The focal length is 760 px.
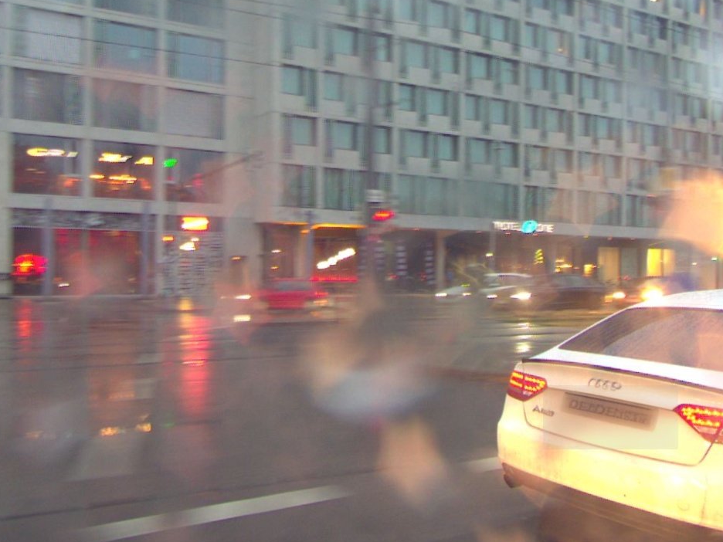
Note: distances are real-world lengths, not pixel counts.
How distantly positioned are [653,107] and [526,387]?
1242 centimetres

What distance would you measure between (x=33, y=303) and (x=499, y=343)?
33141 mm

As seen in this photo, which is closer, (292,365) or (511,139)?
(292,365)

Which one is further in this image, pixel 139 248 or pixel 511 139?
pixel 511 139

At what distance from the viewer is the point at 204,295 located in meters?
43.6

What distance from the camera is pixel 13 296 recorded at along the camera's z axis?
32.8m

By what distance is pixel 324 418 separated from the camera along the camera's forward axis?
599 inches

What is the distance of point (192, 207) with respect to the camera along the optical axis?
42.7 m

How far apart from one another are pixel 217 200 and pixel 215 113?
490 cm

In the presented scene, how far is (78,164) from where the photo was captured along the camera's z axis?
38.7 meters

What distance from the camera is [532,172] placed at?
57.3 metres

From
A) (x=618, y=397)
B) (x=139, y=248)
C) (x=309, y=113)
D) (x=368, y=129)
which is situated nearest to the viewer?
(x=618, y=397)

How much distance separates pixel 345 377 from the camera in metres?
15.3

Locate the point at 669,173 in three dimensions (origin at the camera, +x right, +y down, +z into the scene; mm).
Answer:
(5484, -1699, 14774)

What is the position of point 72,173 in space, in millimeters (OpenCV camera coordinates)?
(-15253, -4980, 38550)

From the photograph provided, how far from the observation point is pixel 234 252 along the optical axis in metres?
44.8

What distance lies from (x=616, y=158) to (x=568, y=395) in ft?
40.7

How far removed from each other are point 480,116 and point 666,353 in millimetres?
52152

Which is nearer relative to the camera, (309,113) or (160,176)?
(160,176)

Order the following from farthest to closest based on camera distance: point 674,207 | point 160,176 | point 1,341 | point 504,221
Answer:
point 504,221 → point 160,176 → point 1,341 → point 674,207

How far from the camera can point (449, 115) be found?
52725 millimetres

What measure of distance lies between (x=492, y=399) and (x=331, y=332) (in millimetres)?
11686

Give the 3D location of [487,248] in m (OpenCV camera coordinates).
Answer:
(6.97, -1.27, 44.98)
